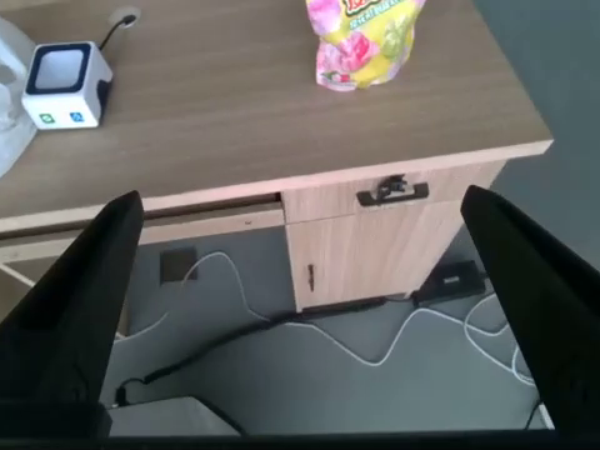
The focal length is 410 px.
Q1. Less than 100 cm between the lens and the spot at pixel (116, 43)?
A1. Yes

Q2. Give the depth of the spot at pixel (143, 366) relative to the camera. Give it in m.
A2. 1.079 m

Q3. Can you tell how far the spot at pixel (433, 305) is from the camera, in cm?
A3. 116.3 cm

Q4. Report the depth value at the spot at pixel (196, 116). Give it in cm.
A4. 57.0 cm

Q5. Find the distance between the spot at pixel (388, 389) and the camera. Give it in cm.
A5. 105.3 cm

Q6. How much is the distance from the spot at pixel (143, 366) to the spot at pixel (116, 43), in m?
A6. 0.820 m

